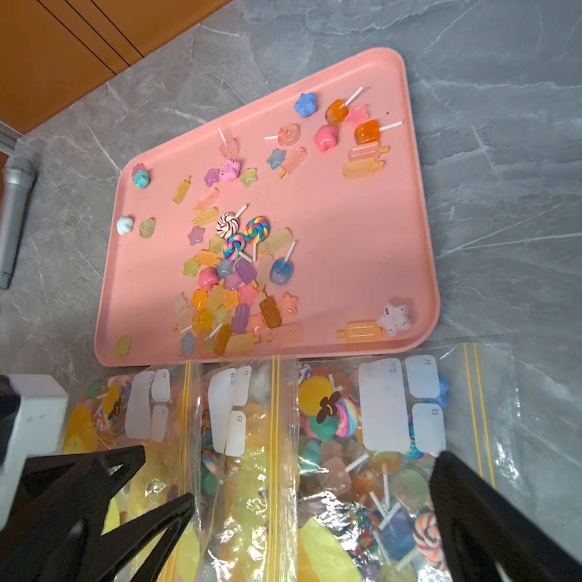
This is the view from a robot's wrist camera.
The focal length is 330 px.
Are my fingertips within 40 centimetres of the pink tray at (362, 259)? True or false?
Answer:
true
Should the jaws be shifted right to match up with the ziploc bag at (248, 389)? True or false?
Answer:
false
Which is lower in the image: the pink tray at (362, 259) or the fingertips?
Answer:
The fingertips are lower in the image.
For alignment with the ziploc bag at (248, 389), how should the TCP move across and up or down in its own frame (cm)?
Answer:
You'd move 1.6 centimetres to the left and 8.1 centimetres down.
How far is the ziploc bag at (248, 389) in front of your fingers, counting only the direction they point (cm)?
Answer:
It's 11.7 centimetres.
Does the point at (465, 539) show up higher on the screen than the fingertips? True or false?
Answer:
False.
